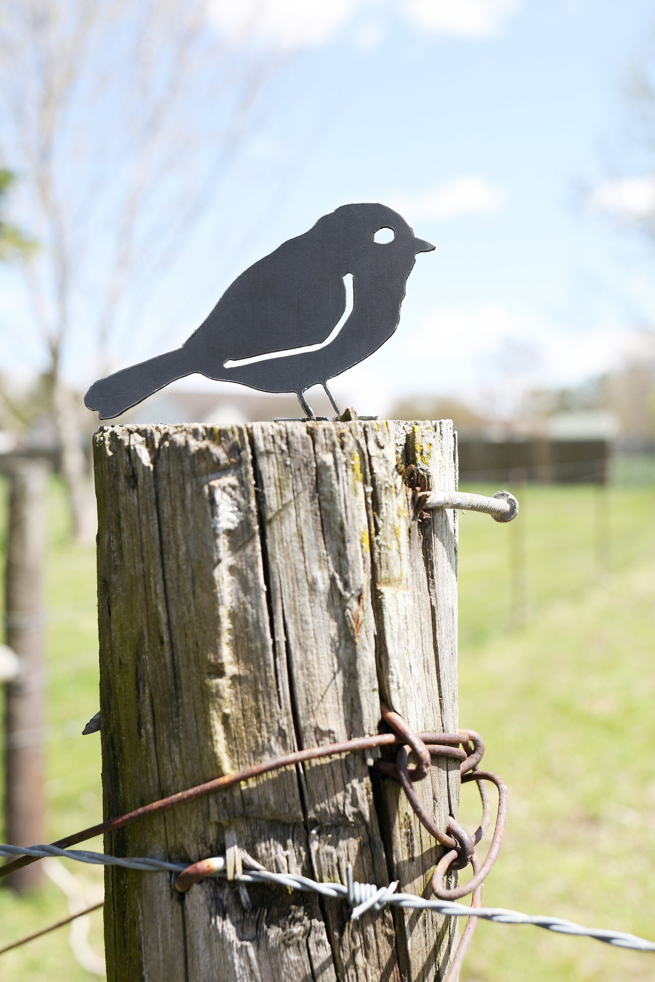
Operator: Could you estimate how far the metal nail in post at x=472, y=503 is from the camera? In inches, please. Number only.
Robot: 15.0
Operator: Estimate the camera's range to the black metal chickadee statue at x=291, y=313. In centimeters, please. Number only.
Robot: 41.8
